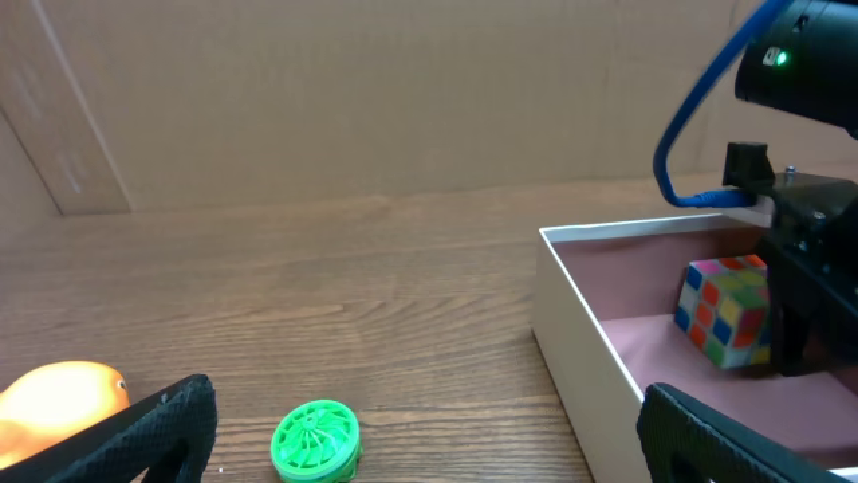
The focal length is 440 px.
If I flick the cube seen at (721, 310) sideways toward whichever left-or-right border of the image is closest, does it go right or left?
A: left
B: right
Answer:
B
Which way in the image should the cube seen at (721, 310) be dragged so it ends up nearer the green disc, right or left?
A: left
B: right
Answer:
A
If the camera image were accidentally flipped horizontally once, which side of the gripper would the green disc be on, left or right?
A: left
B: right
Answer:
B
